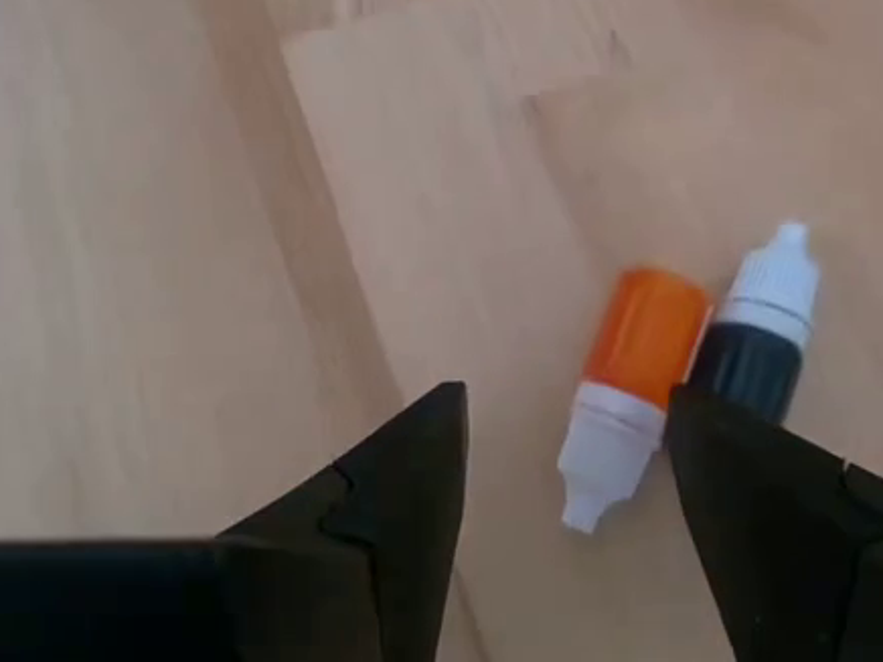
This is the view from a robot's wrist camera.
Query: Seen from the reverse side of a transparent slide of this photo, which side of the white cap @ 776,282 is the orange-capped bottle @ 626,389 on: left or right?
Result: right
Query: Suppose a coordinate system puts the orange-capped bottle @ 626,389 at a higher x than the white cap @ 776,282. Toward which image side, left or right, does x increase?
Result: left
